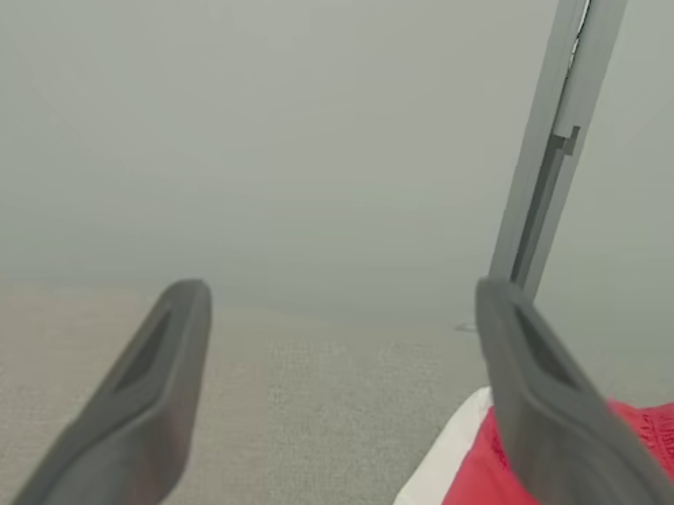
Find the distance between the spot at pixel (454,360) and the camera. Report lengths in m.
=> 0.475 m
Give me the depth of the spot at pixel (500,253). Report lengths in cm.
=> 80.4 cm
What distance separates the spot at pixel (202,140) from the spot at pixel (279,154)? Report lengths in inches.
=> 3.3 in
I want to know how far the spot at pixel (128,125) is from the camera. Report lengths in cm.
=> 72.3 cm
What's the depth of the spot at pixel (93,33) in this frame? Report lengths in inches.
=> 27.1 in
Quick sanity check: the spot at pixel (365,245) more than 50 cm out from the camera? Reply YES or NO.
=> YES
